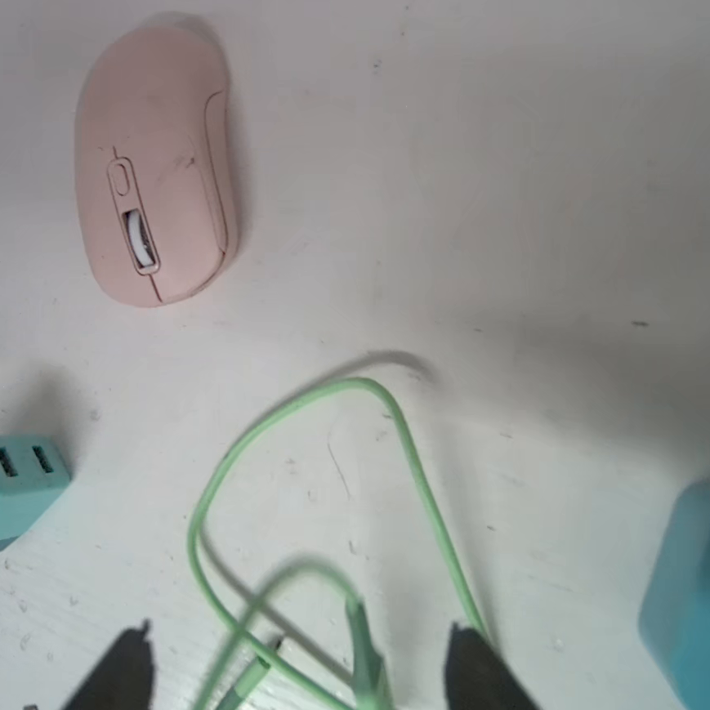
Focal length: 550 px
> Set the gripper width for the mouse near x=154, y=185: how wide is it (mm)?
About 57 mm.
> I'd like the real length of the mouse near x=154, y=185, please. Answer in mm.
About 103 mm.
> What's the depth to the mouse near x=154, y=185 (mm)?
About 194 mm.
